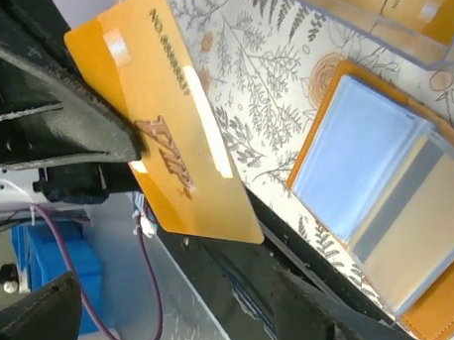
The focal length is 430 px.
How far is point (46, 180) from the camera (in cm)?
48.1
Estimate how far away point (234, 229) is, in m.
0.15
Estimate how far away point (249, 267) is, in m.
0.41
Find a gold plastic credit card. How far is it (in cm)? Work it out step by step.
Position in the image: (129, 53)
Edges: (111, 9), (206, 236)
Apparent size = √((206 − 111)² + (236 − 9)²) = 246 px
Physical size ≈ 8.3 cm
Distance from the camera = focal length × physical size ÷ apparent size = 430 × 8.3 ÷ 246 = 14.5 cm
